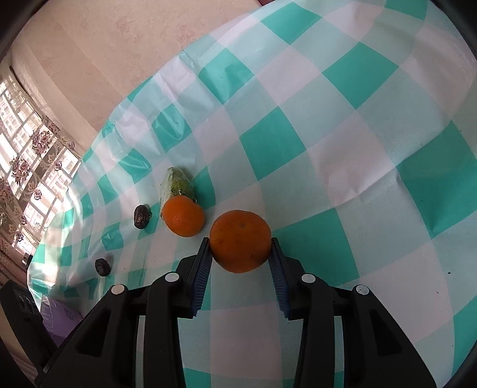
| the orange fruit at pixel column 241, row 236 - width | 1.5 in. |
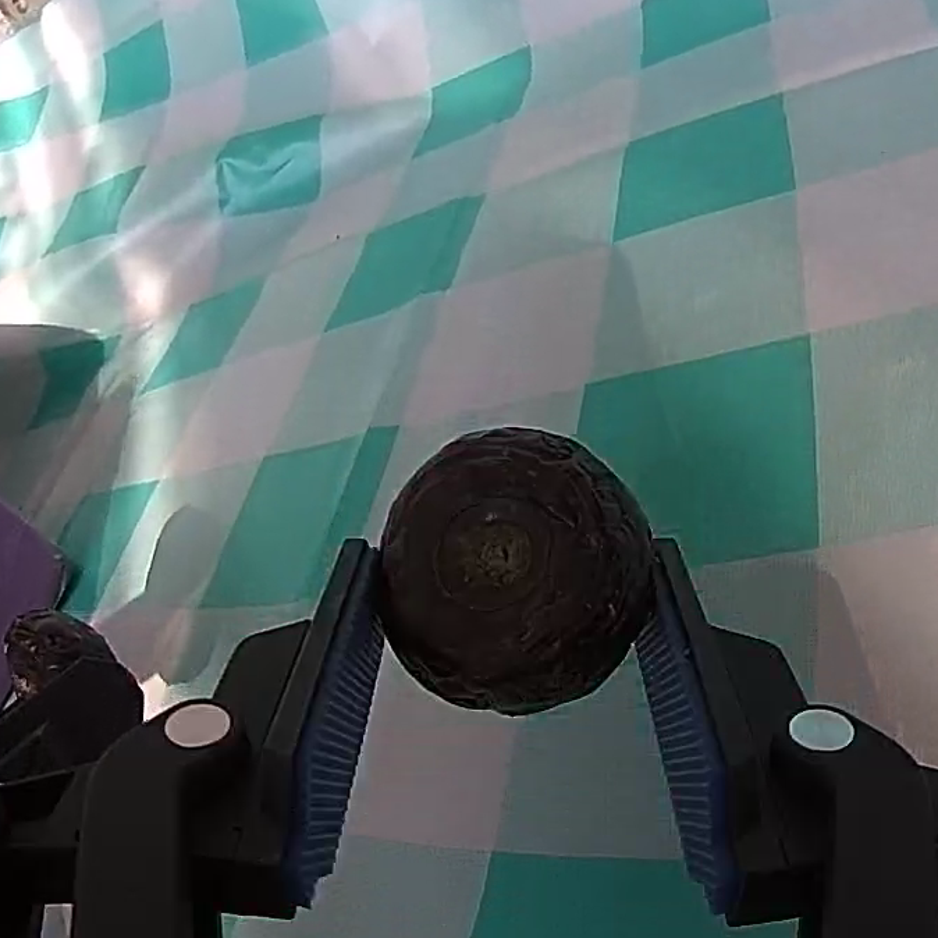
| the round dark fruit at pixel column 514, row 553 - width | 1.5 in. |
